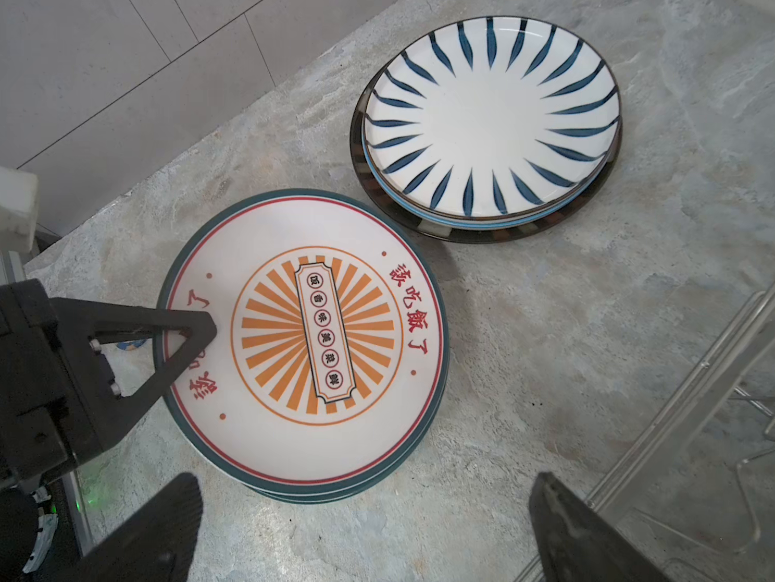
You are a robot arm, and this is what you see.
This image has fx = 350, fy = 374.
> How much do the fingers need to go left or right to get in line with the darker plate located at (x=469, y=235)? A rough figure will do.
right 9 cm
> From the fingertips, how far forward (along the gripper axis) is the darker plate located at (x=469, y=235)? A rough figure will do.
20 cm
